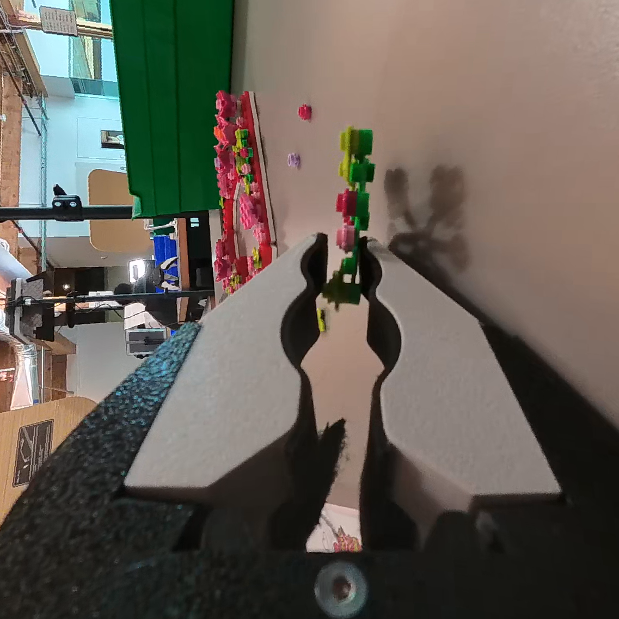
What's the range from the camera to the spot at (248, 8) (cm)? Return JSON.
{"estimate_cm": 33.5}
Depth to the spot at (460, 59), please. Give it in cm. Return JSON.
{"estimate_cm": 10.2}
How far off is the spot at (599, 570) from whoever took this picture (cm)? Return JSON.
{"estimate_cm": 5.5}
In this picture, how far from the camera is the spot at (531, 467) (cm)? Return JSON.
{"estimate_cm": 6.7}
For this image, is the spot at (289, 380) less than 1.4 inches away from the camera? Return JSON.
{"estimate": false}
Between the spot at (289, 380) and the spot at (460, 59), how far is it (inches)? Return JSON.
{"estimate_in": 3.5}
